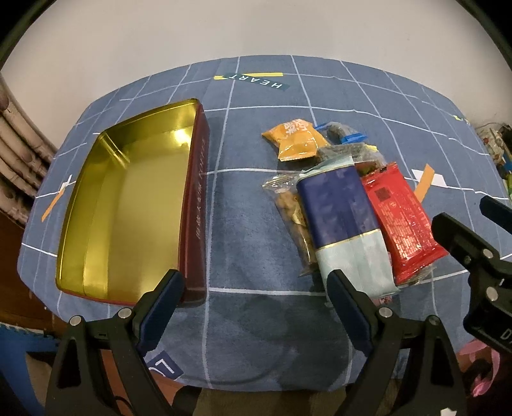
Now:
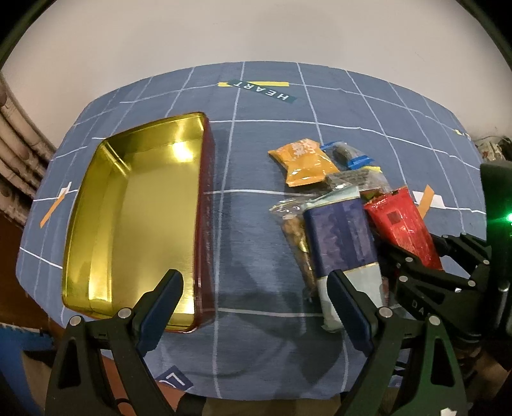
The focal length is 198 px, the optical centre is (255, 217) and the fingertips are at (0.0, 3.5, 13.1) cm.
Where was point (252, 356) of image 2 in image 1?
[243, 339]
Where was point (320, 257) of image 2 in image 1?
[316, 226]
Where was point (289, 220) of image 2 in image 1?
[282, 194]
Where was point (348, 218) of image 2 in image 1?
[343, 185]
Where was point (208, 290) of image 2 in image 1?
[198, 268]
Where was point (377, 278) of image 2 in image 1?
[380, 244]
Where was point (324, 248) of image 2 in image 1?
[320, 216]
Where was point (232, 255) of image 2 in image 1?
[224, 231]
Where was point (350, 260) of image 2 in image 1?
[350, 228]
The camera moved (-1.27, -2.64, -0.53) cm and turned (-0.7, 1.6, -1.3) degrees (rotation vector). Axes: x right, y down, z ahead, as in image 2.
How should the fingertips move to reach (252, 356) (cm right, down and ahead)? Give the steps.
Same point in image 1: (243, 339)
Lens distortion: too large to triangulate
Depth ≈ 14.9 cm
Right of the camera ≈ -0.3 cm
Down from the camera ≈ 12.7 cm
Offset = (right, down, depth) - fingertips = (-0.3, 12.7, 14.9) - (0.0, 3.5, 13.1) = (-0.3, 9.2, 1.8) cm
Would the fingertips close on that exact spot? no
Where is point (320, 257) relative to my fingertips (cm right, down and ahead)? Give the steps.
Same point in image 1: (316, 226)
Lens distortion: small
With the camera's turn undone = (316, 226) rotated by (0.7, -1.6, 1.3) degrees = (310, 225)
Parallax in y = 225 - 257 = -32 px
Pixels from centre = 225 - 217 = 8 px
Depth = (focal length × move down - pixels from centre × move ahead) / parallax = (198 × (-2.64) - 8 × (-0.53)) / (-32) = (-522.72 - (-4.24)) / (-32) = -518.48 / (-32) = 16.2 cm
Right of the camera ≈ 5.6 cm
Down from the camera ≈ 3.4 cm
Offset = (right, down, depth) - fingertips = (5.6, 3.4, 16.2) - (0.0, 3.5, 13.1) = (5.6, -0.1, 3.1) cm
Would the fingertips close on that exact spot? no
